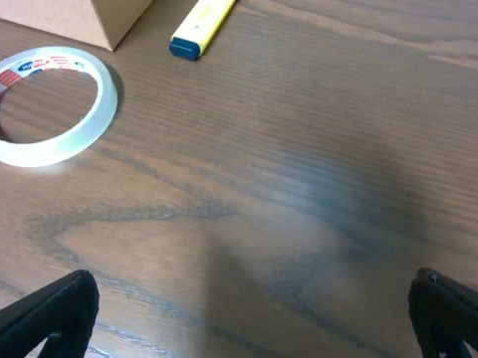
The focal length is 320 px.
What would it take, sideways and vertically, for the arm to point at the yellow marker, in centimetres?
left by 4.4 centimeters, up by 6.9 centimeters
What planar move lines the claw up with the white tape roll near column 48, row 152, no forward motion, in centimetres?
left by 12.6 centimeters, up by 0.2 centimeters
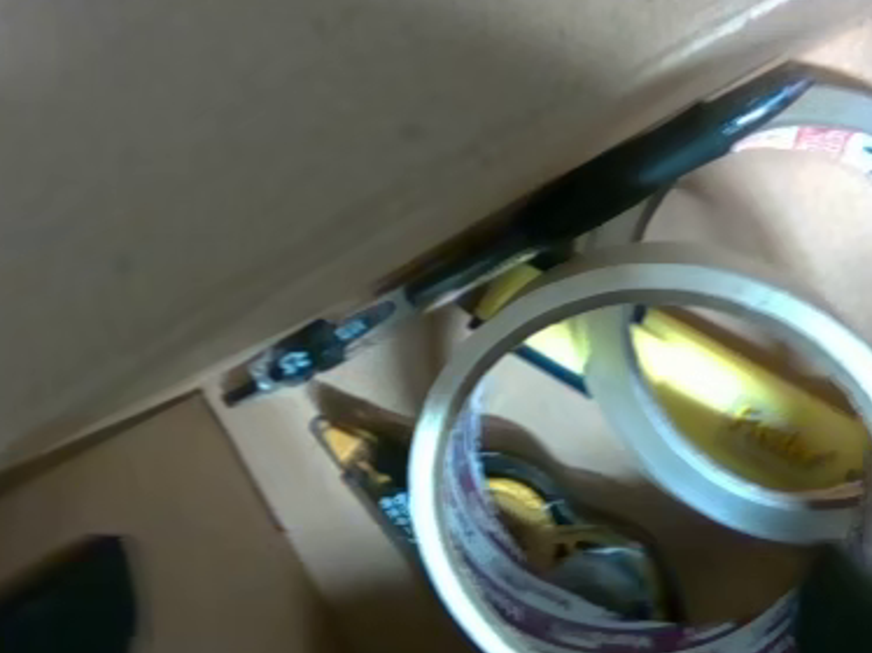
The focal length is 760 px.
What would it take, sideways and vertically, for the arm to point at the white tape roll near column 842, row 124, in centimetres?
right by 8.0 centimeters, up by 3.8 centimeters
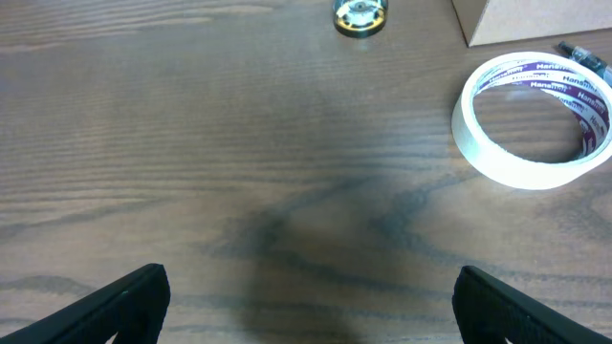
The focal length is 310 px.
What would it take, sideways and vertically, for the arm to point at the white tape roll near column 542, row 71, in centimetres?
right by 15.9 centimeters, up by 4.2 centimeters
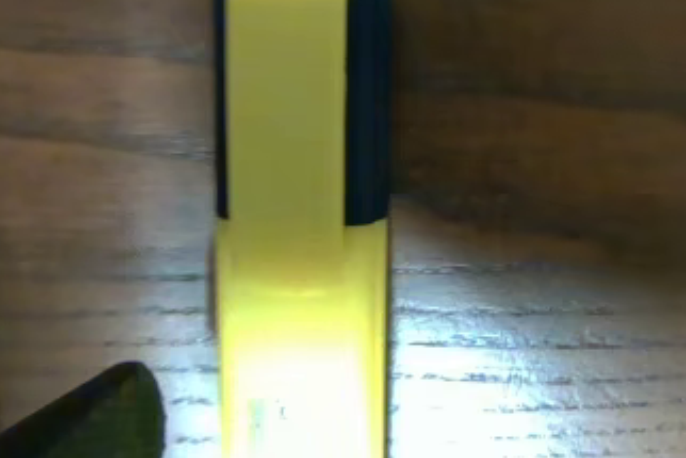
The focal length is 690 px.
What would it take, sideways and vertically, for the arm to point at the yellow marker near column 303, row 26, in centimetres?
left by 1.7 centimeters, up by 5.1 centimeters
